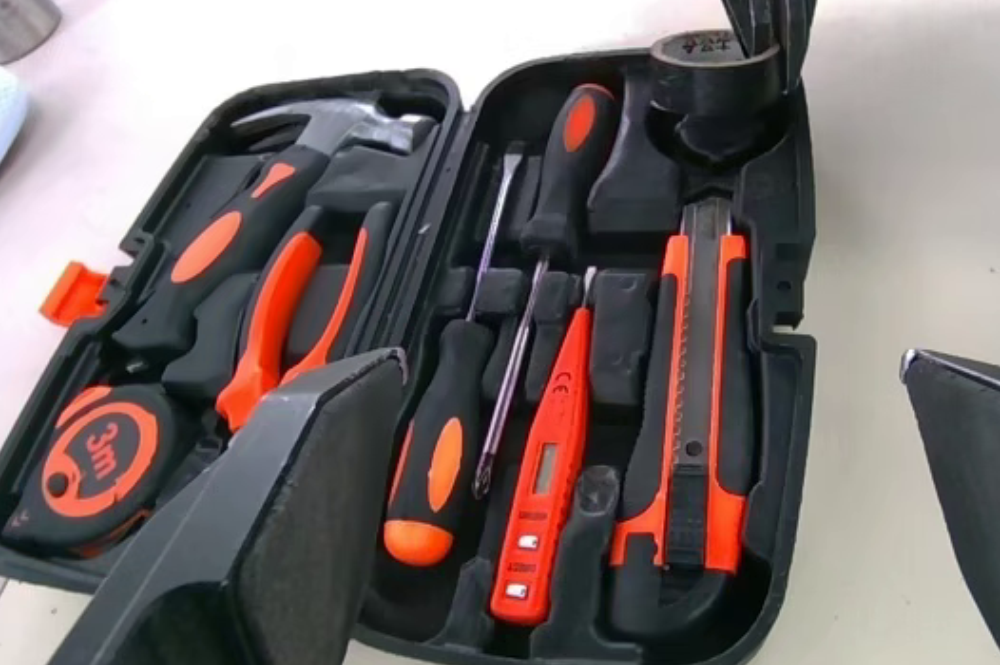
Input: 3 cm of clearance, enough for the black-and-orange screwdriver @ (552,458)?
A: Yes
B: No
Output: A
